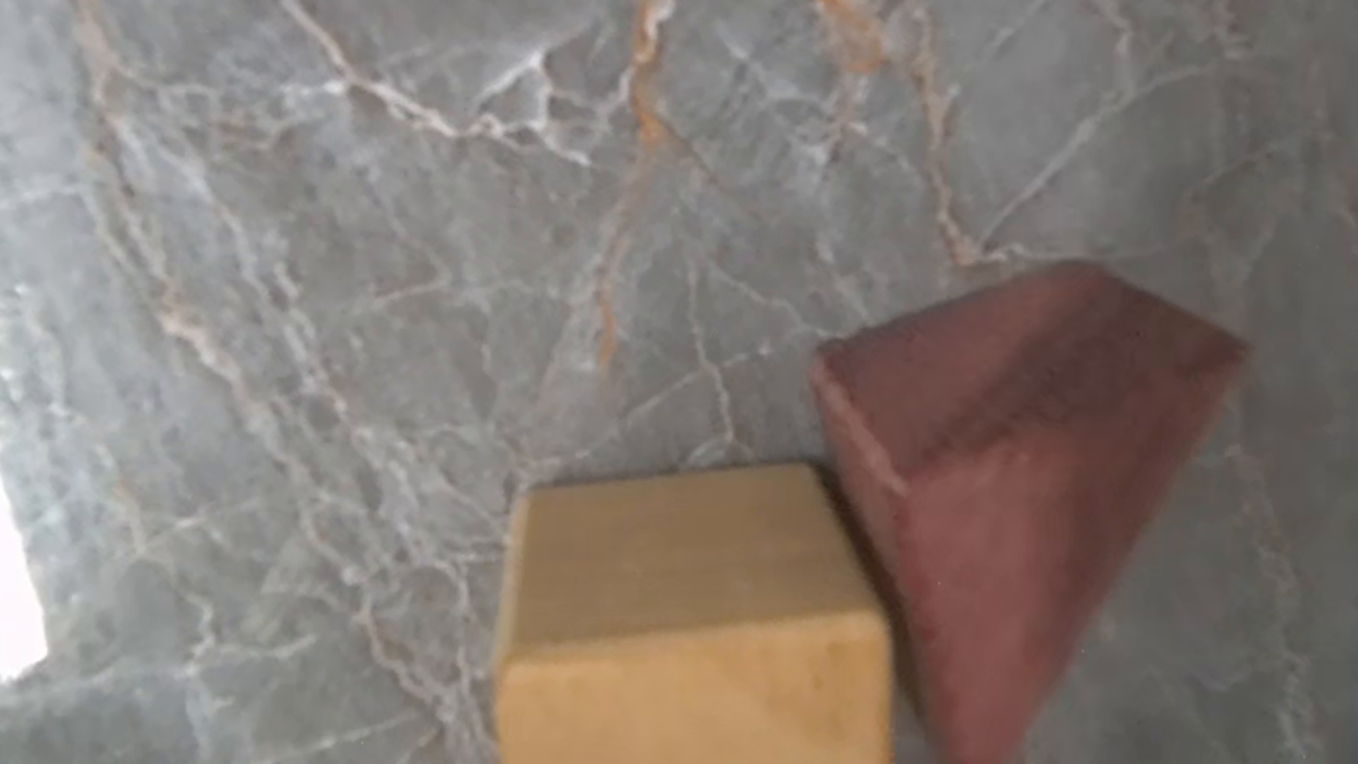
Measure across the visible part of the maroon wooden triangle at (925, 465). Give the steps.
True size: about 2.8 cm
Opposite edges: (815, 399), (1115, 580)
Size in pixels = sqrt((1115 - 815)^2 + (580 - 399)^2) = 350 px
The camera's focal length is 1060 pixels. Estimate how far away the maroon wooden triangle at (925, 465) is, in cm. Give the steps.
Distance from the camera = focal length * true size / size in pixels = 1060 * 2.8 / 350 = 8.5 cm
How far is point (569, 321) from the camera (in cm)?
9.9
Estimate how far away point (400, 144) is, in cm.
9.3
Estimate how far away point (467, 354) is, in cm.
9.8
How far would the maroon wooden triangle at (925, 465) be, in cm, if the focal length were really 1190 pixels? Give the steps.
Distance from the camera = focal length * true size / size in pixels = 1190 * 2.8 / 350 = 9.5 cm
